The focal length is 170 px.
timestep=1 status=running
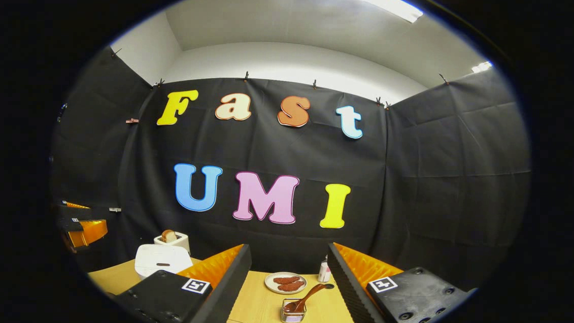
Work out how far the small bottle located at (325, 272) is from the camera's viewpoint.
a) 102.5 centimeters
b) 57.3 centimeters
b
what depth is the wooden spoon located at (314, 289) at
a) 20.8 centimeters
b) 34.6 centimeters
b
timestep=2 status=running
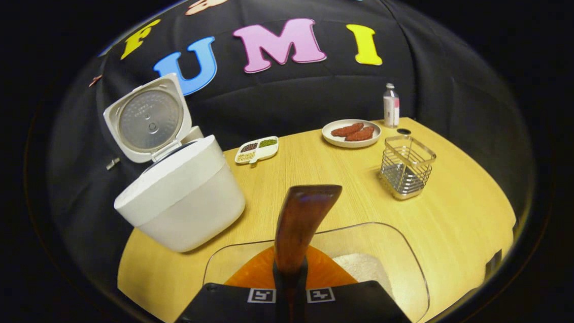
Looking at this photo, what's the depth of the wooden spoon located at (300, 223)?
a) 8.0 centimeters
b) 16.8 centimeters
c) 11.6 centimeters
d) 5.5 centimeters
a
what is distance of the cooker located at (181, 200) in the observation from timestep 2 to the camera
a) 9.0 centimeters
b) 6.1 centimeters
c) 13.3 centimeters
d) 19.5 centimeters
d
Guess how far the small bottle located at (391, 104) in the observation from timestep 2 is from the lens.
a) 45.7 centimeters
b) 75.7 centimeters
a
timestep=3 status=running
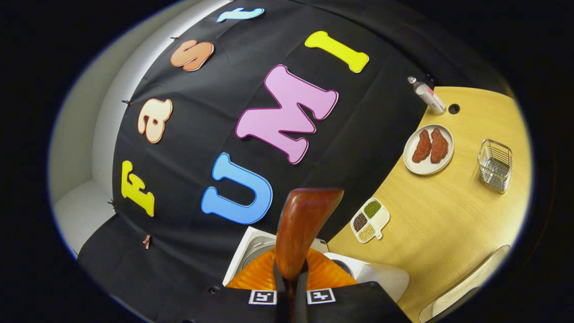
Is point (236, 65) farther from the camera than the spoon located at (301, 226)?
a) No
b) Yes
b
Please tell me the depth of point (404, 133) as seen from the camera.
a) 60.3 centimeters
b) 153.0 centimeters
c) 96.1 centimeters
a
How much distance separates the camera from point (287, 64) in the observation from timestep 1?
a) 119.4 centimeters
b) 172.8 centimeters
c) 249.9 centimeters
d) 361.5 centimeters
a
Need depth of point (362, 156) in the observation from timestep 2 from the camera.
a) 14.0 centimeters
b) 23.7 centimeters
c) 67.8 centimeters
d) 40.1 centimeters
d
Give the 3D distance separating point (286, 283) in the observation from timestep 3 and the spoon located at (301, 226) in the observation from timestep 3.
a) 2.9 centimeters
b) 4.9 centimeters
b
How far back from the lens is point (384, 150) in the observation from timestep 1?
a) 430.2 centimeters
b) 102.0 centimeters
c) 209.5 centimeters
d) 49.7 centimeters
b
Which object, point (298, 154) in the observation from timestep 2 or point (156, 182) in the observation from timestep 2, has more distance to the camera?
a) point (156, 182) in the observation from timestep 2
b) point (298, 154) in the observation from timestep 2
b
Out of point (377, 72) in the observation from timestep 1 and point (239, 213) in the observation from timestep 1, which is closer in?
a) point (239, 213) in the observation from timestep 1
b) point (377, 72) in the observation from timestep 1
a
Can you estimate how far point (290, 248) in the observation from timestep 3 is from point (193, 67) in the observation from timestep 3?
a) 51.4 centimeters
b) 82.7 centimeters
b
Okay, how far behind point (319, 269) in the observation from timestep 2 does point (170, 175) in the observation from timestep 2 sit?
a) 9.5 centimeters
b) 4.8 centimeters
a
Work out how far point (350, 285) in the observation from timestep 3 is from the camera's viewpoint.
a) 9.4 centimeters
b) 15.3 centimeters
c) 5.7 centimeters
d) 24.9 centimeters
c
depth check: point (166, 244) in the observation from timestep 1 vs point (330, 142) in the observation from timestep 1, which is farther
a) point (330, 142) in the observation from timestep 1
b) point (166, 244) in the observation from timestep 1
a
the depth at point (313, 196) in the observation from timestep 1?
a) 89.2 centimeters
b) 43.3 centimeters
a
